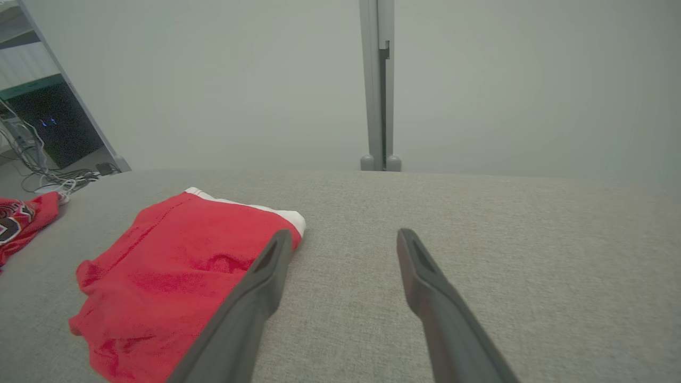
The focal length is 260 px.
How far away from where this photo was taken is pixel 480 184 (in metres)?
0.35

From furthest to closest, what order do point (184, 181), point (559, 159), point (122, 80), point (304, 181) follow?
point (122, 80), point (559, 159), point (184, 181), point (304, 181)

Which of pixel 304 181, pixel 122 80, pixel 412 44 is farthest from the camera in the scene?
pixel 122 80

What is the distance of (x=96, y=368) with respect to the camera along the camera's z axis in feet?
0.53

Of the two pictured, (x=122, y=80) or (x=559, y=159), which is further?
(x=122, y=80)

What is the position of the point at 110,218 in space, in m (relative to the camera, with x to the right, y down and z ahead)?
(-0.328, 0.008, 0.370)

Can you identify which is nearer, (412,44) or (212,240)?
(212,240)

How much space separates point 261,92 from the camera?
690 millimetres

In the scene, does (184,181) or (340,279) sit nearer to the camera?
(340,279)

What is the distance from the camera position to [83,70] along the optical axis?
2.574ft

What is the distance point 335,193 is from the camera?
35.5 cm

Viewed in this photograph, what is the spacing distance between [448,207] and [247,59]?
0.62 meters

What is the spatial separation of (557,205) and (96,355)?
17.40 inches

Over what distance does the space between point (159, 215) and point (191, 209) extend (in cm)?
2.9

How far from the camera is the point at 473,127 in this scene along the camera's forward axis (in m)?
0.60

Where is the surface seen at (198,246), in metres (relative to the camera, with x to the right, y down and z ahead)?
(-0.118, 0.028, 0.220)

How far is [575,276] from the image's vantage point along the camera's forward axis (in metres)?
0.21

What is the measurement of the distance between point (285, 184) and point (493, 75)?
48.4cm

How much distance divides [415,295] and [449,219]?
0.722 feet

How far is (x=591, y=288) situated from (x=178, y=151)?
1.07m

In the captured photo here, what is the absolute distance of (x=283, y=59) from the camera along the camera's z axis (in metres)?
0.63

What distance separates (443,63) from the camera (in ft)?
1.78

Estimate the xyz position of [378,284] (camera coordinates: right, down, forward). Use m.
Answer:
(0.034, 0.061, 0.224)
